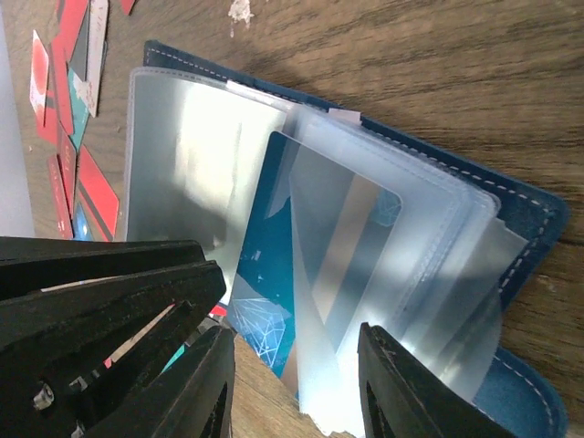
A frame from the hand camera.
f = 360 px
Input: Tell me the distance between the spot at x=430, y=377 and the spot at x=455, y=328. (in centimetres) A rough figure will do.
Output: 3 cm
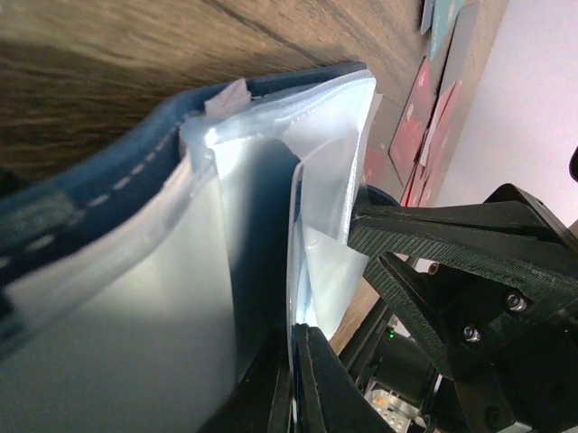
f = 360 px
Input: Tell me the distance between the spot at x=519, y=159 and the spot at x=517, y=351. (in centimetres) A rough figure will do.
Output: 56 cm
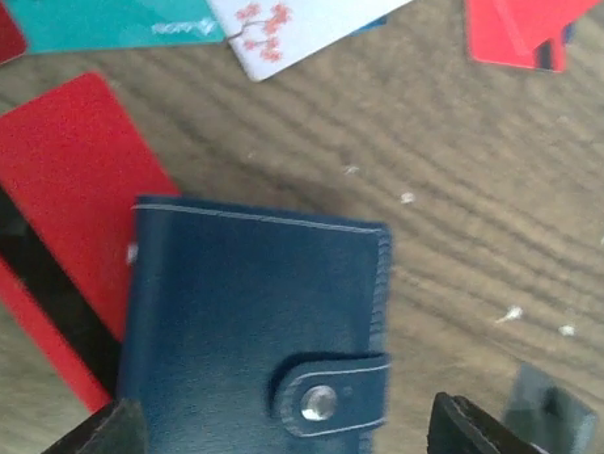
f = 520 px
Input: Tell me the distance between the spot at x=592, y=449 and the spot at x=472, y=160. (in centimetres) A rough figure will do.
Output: 14 cm
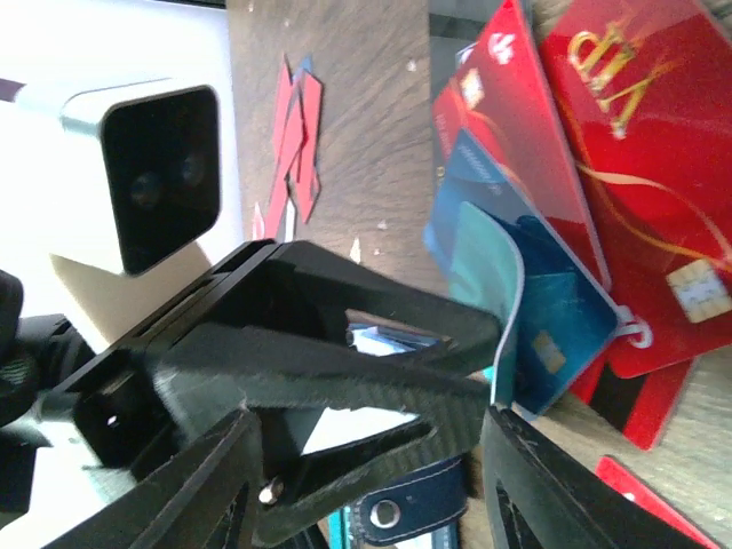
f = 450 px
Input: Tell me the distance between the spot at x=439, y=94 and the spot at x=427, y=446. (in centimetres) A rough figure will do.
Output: 12 cm
